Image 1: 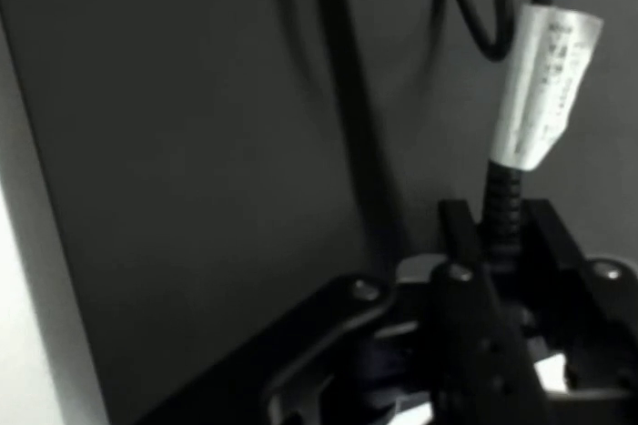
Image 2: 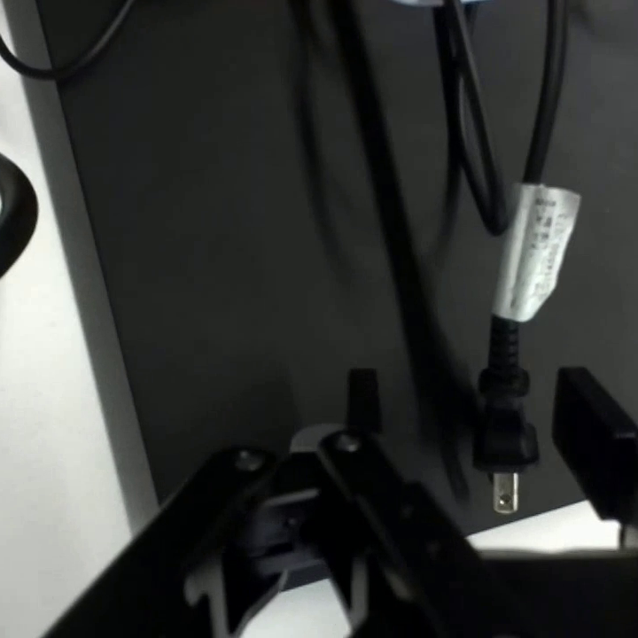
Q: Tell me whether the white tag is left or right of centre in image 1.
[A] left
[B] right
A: B
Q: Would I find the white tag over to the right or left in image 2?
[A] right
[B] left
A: A
